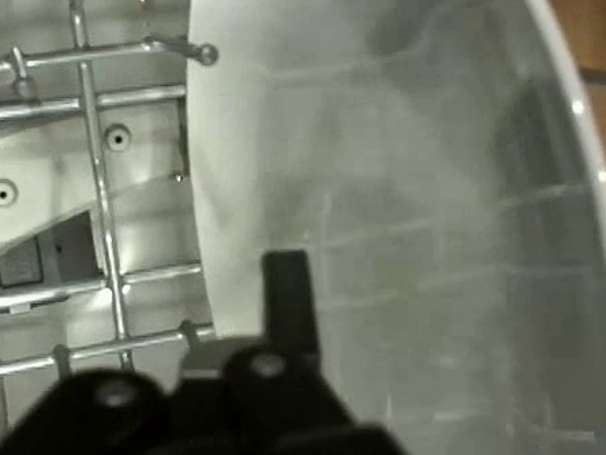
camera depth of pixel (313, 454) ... 10.0 centimeters.
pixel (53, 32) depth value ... 69.1 centimeters.
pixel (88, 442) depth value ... 10.9 centimeters.
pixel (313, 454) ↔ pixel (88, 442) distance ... 2.6 centimeters.
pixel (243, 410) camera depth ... 11.8 centimeters.
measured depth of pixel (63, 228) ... 34.2 centimeters.
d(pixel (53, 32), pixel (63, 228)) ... 38.6 centimeters.
